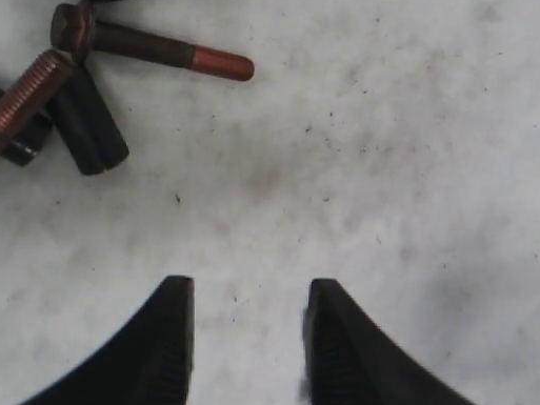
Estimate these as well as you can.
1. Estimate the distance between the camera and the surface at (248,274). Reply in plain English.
Around 22.7cm.
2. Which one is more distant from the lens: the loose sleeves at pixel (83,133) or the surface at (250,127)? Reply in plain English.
The surface at (250,127) is the more distant one.
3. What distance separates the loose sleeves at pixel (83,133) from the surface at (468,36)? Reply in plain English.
Just about 19.3cm.
